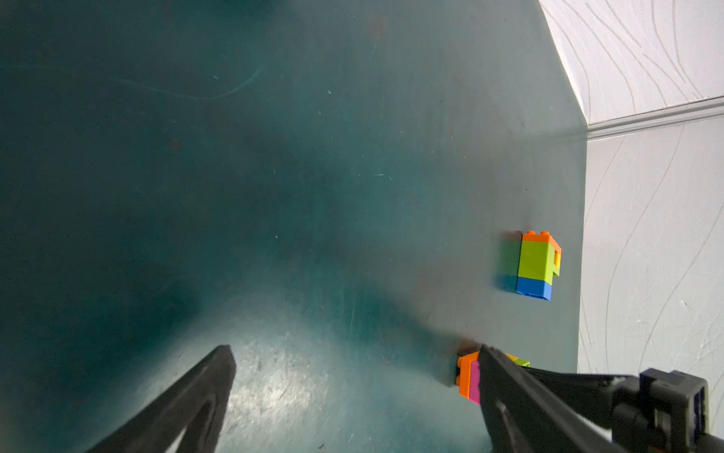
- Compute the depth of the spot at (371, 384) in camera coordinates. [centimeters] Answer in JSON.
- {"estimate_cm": 17}
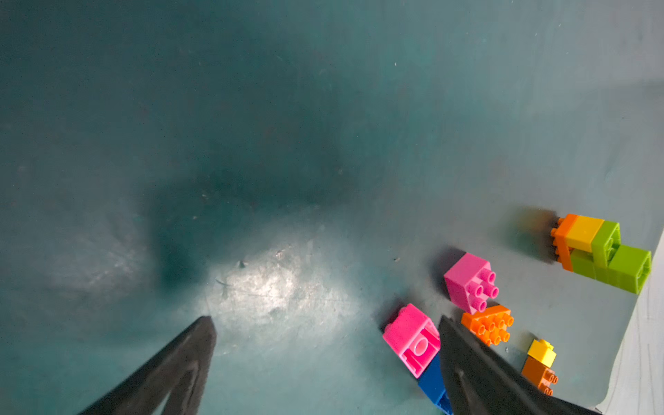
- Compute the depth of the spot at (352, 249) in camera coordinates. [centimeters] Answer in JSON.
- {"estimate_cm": 14}
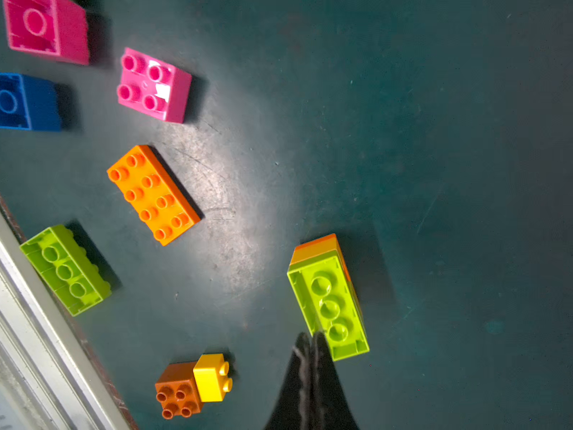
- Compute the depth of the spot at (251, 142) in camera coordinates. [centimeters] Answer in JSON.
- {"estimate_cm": 17}
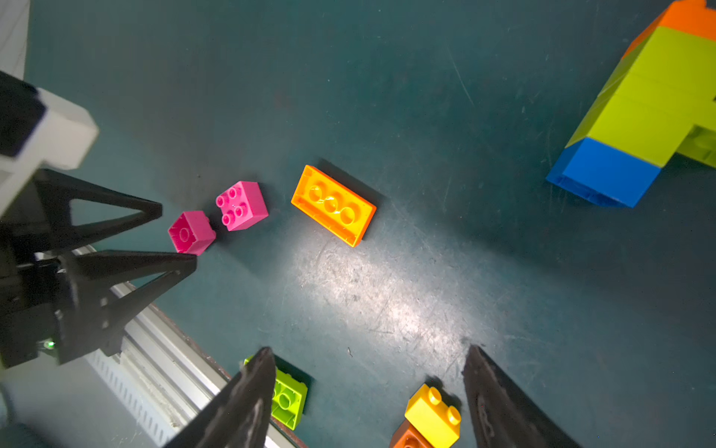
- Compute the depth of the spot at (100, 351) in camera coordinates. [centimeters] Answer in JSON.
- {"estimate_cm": 35}
